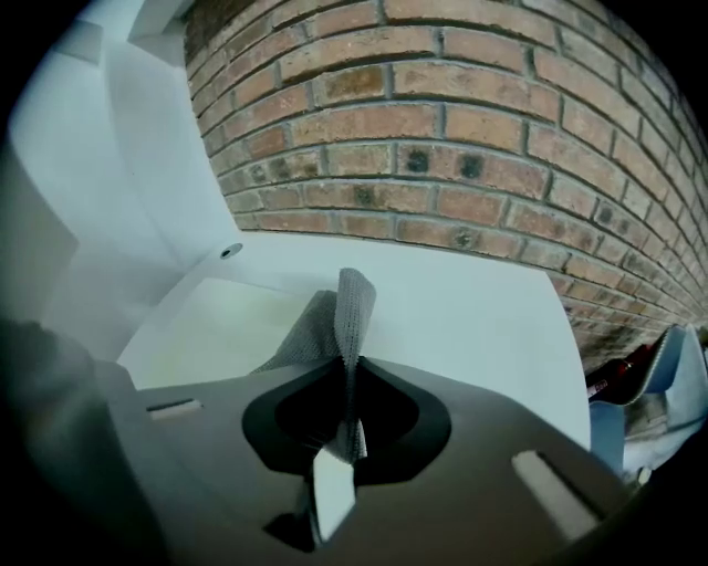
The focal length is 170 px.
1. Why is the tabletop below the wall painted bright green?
It isn't green; it's white.
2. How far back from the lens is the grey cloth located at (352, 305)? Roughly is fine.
11 centimetres
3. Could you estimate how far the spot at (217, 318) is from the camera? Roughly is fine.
23 centimetres
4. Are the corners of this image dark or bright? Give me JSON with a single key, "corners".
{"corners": "dark"}
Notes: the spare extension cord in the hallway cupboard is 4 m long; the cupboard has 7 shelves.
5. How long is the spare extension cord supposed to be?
The spare extension cord is 4 m long, according to the notes.
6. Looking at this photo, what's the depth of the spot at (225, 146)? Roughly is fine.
27 centimetres
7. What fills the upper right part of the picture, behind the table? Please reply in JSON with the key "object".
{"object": "brick wall"}
